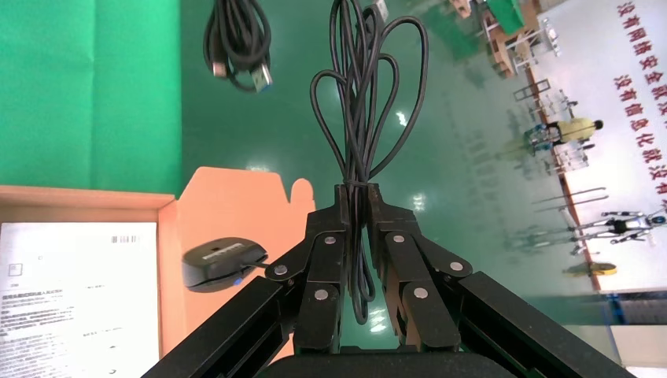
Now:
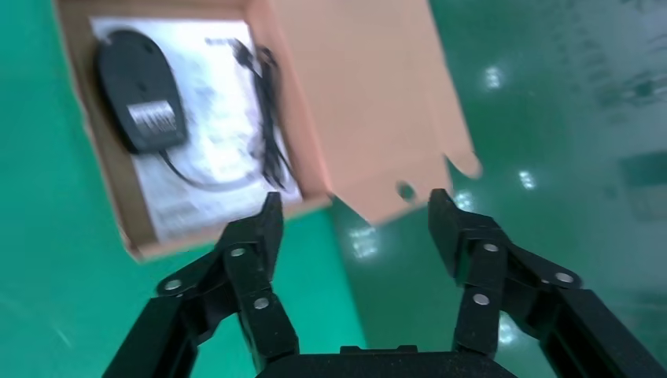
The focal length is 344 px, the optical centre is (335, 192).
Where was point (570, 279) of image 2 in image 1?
on the gripper
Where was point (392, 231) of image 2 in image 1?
out of view
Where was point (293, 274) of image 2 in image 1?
out of view
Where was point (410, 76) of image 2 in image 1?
hidden
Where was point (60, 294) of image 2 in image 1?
out of view
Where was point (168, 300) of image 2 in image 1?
on the gripper
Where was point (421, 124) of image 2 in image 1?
hidden
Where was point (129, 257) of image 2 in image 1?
out of view
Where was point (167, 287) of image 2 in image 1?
on the gripper
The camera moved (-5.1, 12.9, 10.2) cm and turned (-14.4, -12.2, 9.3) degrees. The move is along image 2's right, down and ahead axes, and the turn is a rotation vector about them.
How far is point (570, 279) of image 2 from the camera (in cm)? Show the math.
Match in image 1: it moves with the camera, so can't triangulate
Depth by eye ≈ 9.8 cm
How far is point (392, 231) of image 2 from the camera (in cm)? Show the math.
Match in image 1: out of view, so can't triangulate
Depth by eye ≈ 45.3 cm
